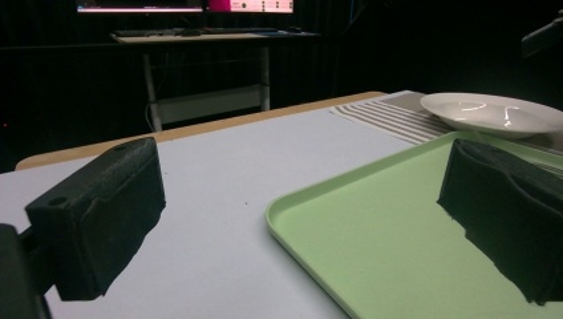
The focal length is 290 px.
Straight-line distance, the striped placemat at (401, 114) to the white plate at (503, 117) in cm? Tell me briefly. approx 16.9 centimetres
